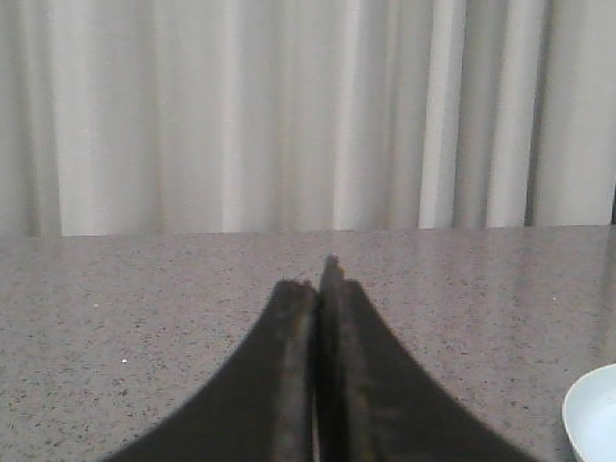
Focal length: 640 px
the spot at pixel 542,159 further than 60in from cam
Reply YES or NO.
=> NO
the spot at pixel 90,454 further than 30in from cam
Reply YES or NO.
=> NO
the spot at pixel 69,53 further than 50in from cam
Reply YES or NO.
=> NO
